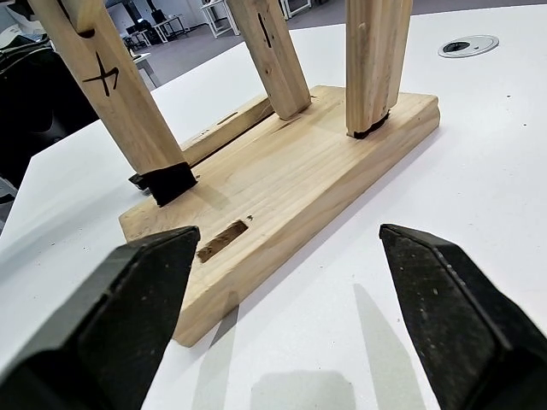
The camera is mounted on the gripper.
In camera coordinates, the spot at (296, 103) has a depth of 0.261 meters.
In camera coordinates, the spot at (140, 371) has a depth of 0.065 meters.
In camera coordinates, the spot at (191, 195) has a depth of 0.221 meters.
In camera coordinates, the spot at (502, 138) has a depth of 0.179 meters.
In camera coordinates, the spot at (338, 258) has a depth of 0.160 meters.
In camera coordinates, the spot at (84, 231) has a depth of 0.286 meters.
